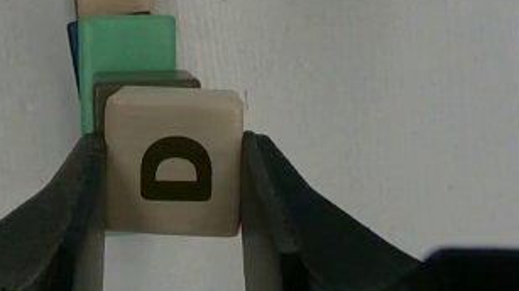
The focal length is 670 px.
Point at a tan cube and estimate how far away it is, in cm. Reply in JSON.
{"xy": [171, 136], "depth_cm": 13.9}
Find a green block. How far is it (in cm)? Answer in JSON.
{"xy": [131, 41], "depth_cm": 20.4}
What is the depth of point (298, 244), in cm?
8.3
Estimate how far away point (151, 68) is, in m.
0.205
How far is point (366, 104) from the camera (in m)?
0.317
